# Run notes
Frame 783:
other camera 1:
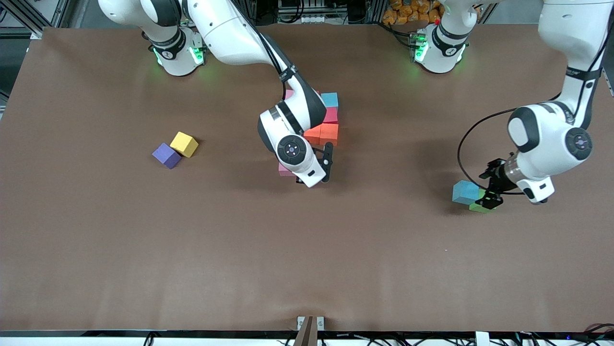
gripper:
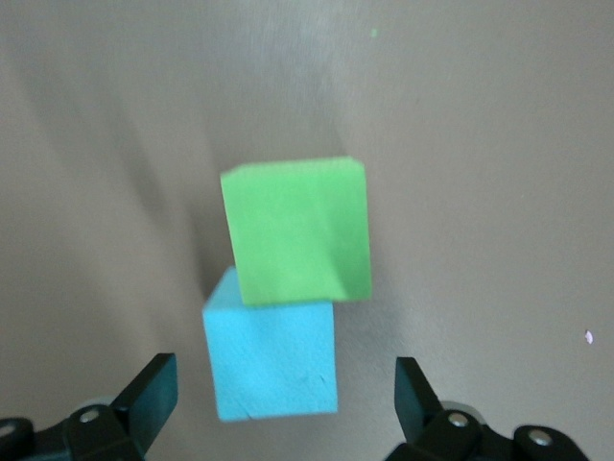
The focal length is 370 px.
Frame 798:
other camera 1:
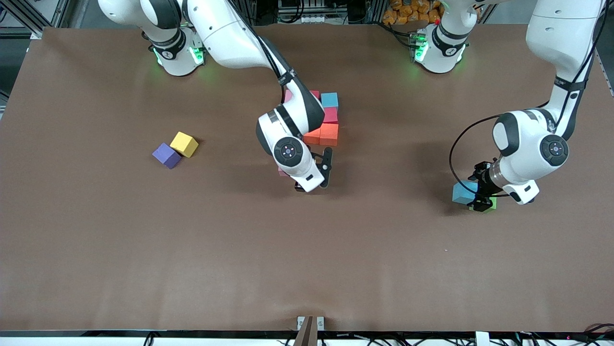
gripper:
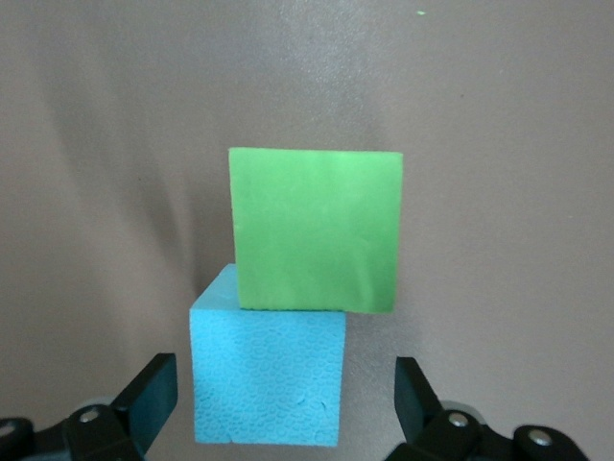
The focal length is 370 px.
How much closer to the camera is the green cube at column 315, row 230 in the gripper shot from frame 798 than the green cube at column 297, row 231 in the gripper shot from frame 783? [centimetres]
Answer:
2.7 centimetres
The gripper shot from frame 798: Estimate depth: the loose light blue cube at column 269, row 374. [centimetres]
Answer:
~14.4 centimetres
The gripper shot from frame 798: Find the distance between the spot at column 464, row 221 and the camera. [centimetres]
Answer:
~19.3 centimetres
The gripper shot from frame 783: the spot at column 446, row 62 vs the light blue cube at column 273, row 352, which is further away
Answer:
the spot at column 446, row 62
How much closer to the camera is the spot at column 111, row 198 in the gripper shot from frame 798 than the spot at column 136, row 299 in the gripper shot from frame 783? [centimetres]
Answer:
3.8 centimetres
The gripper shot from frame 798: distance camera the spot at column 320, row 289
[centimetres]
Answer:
~13.9 centimetres
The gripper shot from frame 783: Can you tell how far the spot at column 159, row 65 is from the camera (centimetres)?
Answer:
~19.7 centimetres
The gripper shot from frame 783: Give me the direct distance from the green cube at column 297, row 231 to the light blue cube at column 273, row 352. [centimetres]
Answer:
~5.8 centimetres
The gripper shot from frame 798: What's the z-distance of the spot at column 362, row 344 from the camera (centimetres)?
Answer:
~20.8 centimetres
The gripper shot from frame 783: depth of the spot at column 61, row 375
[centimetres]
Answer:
~23.9 centimetres
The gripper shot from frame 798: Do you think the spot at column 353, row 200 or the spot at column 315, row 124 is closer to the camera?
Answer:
the spot at column 353, row 200
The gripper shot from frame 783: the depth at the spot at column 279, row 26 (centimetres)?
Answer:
~19.4 centimetres
